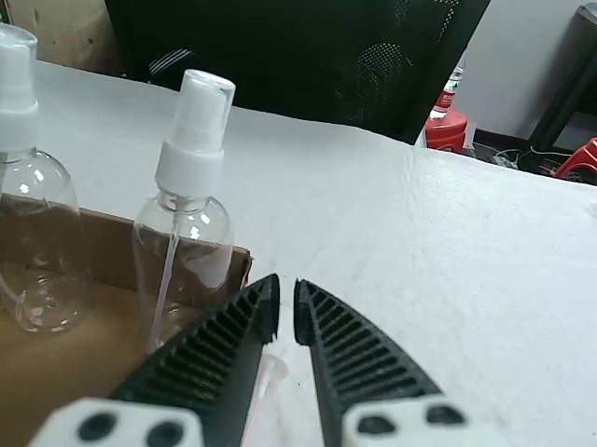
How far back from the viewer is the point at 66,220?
18.9 cm

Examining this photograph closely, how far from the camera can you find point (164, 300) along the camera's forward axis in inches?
6.97

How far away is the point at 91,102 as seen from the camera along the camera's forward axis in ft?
1.310

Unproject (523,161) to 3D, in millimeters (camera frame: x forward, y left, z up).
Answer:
(1913, -980, 283)

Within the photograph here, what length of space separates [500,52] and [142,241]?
196.6 centimetres

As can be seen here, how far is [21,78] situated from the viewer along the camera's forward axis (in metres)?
0.146

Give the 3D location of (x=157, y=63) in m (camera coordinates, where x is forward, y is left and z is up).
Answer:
(0.572, 0.203, 0.217)

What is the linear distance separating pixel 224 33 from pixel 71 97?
203mm

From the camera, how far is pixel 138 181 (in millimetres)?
327

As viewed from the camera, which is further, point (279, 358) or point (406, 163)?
point (406, 163)

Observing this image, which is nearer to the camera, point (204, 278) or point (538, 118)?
point (204, 278)

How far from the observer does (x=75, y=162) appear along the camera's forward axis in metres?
0.329

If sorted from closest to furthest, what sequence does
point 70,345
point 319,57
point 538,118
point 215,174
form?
1. point 215,174
2. point 70,345
3. point 319,57
4. point 538,118

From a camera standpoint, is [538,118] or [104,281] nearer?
[104,281]

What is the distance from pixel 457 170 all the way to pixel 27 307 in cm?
37.4

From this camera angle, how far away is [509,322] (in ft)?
0.942

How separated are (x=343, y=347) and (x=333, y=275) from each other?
7.48 inches

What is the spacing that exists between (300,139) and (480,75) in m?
1.709

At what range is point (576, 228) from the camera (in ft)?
1.270

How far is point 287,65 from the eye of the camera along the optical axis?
531mm

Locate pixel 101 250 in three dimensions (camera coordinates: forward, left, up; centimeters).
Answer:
(22.9, 11.2, -1.5)

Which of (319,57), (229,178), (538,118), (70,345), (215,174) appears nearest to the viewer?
(215,174)

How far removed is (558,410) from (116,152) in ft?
1.189
